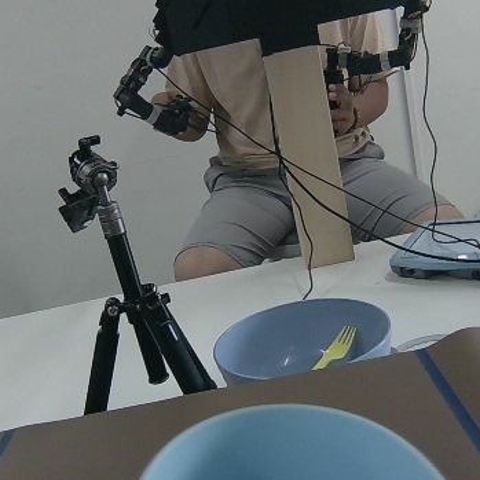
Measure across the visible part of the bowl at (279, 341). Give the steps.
Real size ≈ 19.6 cm
Opposite edges: (213, 354), (388, 318)
Size in the image = √((388 − 213)² + (354 − 318)²) = 179 px
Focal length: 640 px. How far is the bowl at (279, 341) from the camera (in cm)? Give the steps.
Distance from the camera = focal length × real size / size in the image = 640 × 19.6 / 179 = 70.1 cm
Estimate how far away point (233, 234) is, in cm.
140.2
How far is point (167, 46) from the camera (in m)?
1.110
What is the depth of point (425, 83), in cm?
238.9
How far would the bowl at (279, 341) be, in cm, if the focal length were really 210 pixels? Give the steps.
Distance from the camera = focal length × real size / size in the image = 210 × 19.6 / 179 = 23.0 cm
